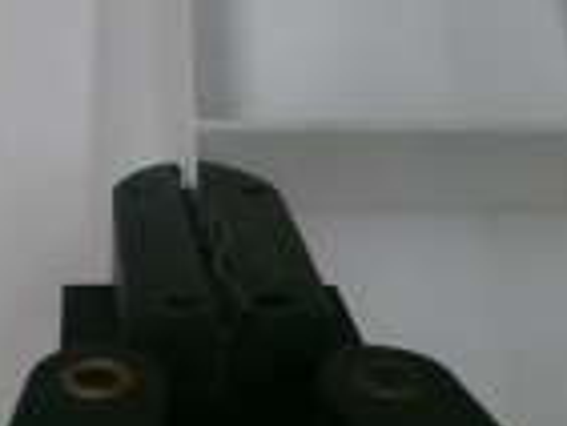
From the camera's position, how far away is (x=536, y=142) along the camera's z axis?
0.579 feet

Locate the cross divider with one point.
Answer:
(488,134)

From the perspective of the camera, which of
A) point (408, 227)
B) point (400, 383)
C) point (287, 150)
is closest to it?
point (400, 383)

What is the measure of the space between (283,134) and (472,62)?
7.5 cm

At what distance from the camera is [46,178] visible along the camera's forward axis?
19.3 cm

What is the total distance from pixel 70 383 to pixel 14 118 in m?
0.139

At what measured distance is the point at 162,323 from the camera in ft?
0.259

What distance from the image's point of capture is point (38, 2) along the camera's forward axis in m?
0.208

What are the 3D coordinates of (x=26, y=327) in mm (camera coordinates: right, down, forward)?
(-55, 25, 180)

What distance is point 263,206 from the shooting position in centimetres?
10.6

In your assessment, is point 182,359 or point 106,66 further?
point 106,66

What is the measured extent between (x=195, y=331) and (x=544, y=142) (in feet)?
0.376

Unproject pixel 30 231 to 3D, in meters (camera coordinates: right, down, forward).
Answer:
(-0.056, 0.004, 0.188)

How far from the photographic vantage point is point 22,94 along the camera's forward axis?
199 millimetres

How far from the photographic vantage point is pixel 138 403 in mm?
69

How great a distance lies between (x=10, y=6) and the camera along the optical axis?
206 mm

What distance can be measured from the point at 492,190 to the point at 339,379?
0.418 feet
